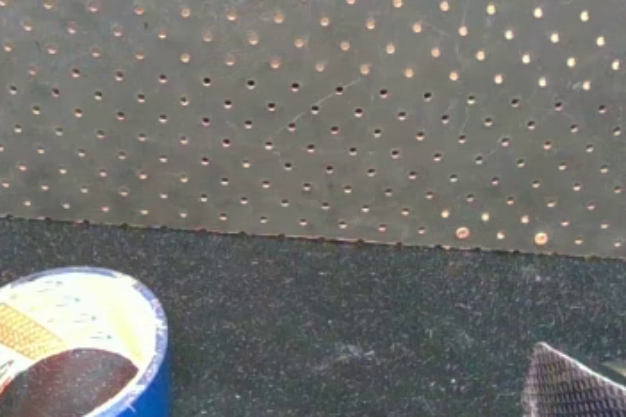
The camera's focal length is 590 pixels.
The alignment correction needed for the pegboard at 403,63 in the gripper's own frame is 3 inches to the right and 1 inch down.
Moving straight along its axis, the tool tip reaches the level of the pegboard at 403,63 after 10 inches.
